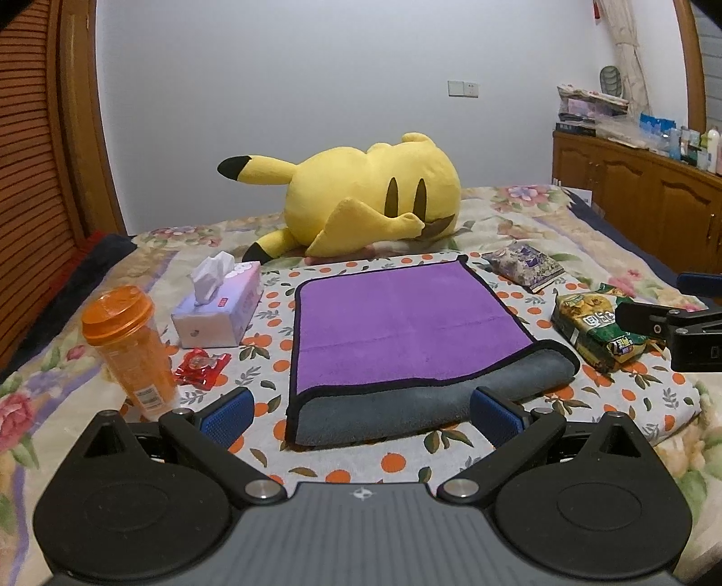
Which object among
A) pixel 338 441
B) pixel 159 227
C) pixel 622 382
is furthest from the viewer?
pixel 159 227

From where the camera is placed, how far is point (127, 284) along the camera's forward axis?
0.602 meters

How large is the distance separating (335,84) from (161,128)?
3.120 ft

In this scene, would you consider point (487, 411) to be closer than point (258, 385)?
Yes

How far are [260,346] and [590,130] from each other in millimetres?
1869

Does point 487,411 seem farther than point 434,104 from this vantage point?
No

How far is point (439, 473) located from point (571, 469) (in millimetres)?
214

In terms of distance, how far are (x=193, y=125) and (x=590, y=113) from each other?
82.35 inches

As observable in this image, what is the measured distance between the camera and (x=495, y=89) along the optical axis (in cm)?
143.2

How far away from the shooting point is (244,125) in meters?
1.431

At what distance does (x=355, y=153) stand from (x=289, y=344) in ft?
1.509

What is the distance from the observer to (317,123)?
58.28 inches

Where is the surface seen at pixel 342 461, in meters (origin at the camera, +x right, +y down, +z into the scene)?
(-0.019, 0.128, 0.268)

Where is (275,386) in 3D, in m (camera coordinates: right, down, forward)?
(-0.097, 0.081, 0.353)

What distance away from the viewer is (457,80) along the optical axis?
4.611ft

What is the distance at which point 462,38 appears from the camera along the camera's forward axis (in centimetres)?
127.1

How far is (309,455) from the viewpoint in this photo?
0.900 ft

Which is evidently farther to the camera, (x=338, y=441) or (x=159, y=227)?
(x=159, y=227)

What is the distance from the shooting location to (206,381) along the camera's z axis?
360mm

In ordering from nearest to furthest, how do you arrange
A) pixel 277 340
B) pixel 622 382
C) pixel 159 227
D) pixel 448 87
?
1. pixel 622 382
2. pixel 277 340
3. pixel 448 87
4. pixel 159 227

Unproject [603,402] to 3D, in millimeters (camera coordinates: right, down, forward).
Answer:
(253, 96, 282)

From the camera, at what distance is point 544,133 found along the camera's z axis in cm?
156.6

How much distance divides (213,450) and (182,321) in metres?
0.382
